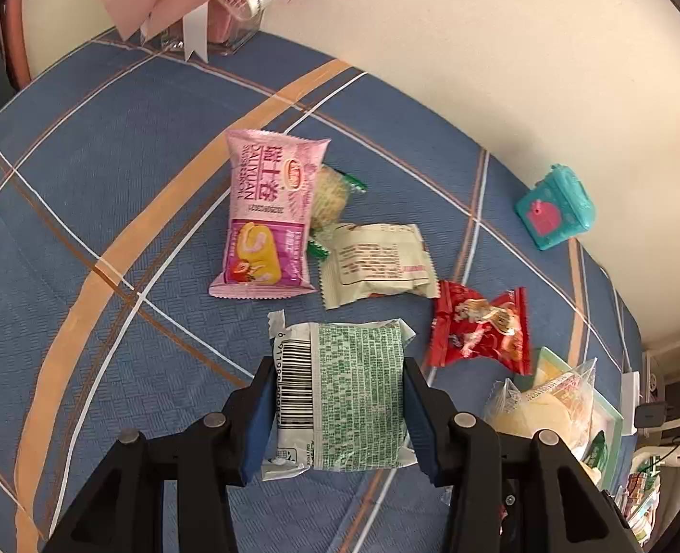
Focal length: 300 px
(1) What's the depth of the surface at x=316, y=433 in this frame, in centimeters? Tell me briefly.
Solution: I'd say 9.2 centimetres.
(2) Estimate the camera's range to the surface at x=109, y=293. Answer in centimeters. Tell me briefly.
Solution: Looks like 14.6 centimetres.
(3) hey which is further back, the surface at x=536, y=413 or the surface at x=579, y=229
Tell me briefly.
Solution: The surface at x=579, y=229 sits farther back.
(4) Find the depth of the surface at x=179, y=363. Answer in centimeters. Tell me briefly.
Solution: The camera is 15.0 centimetres from the surface at x=179, y=363.
(5) Compute the depth of the surface at x=160, y=199 in camera coordinates. Answer in centimeters. Tell me briefly.
Solution: Its depth is about 18.0 centimetres.
